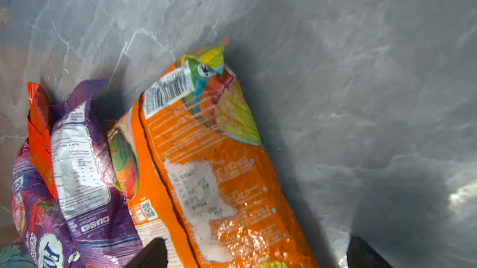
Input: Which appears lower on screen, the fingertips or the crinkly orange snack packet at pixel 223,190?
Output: the fingertips
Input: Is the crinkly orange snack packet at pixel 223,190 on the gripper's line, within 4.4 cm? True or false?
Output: true
